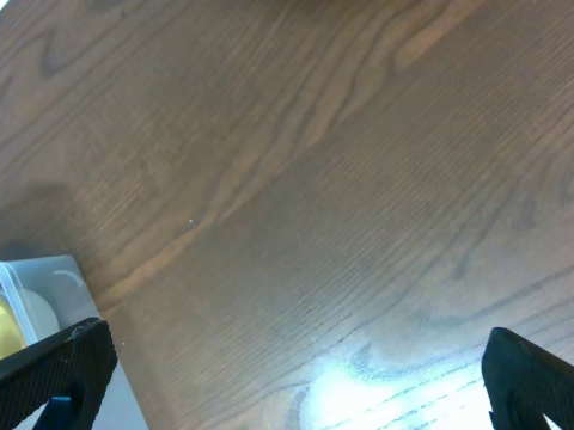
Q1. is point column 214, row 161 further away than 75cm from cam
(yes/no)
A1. no

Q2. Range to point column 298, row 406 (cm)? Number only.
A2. 38.5

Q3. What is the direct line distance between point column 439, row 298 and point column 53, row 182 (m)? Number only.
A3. 0.421

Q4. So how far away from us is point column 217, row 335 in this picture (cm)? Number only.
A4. 39.9

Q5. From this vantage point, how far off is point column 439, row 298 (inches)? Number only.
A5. 13.7

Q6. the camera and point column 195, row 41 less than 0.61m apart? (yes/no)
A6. yes

